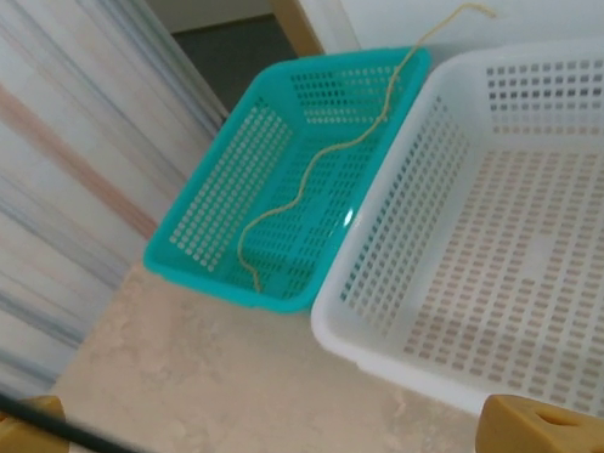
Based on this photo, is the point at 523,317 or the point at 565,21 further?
the point at 565,21

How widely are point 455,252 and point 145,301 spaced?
1.443 feet

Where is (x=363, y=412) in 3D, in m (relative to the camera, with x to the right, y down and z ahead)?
(0.058, 0.176, 0.451)

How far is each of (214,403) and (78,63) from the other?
21.24 inches

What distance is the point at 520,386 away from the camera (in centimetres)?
40.1

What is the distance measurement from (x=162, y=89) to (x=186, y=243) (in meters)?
0.354

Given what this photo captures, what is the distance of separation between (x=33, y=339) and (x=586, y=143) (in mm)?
776

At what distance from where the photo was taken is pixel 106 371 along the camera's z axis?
0.643 m

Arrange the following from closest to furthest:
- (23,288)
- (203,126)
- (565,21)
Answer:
(565,21), (23,288), (203,126)

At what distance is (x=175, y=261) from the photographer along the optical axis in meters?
0.596

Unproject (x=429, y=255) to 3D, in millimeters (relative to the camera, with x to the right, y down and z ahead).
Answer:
(131, 31, 506)

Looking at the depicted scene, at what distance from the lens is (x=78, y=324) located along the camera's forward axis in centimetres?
76.3

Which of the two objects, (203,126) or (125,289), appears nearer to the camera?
(125,289)

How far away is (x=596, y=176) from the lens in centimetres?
48.1

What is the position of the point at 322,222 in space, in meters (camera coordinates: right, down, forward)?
(0.025, -0.004, 0.613)

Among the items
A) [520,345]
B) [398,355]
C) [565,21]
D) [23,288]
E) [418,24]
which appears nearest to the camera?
[520,345]

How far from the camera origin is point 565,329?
1.351ft

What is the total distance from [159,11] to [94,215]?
301.7 centimetres

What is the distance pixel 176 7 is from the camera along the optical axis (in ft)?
10.517

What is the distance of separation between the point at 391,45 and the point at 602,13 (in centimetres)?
25.3

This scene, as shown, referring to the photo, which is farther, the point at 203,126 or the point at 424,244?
the point at 203,126

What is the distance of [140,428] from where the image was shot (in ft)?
1.834

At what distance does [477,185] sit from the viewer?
1.764 ft
